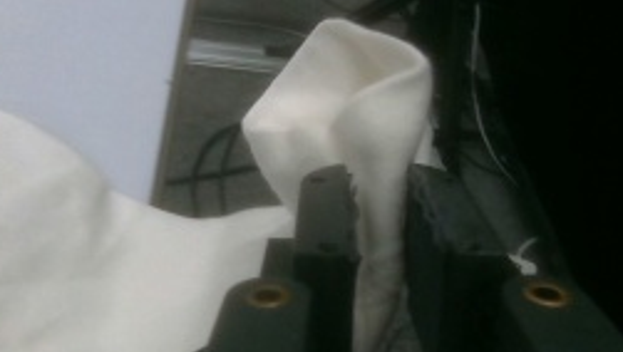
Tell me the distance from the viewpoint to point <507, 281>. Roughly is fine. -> 72 mm or so.
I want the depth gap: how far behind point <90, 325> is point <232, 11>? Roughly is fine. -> About 1346 mm.
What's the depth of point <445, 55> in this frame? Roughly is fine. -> Maybe 1354 mm.
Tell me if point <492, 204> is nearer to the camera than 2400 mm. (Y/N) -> Y
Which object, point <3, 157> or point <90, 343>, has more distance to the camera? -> Point <3, 157> is more distant.
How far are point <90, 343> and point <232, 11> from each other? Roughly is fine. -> About 1454 mm, straight-line.
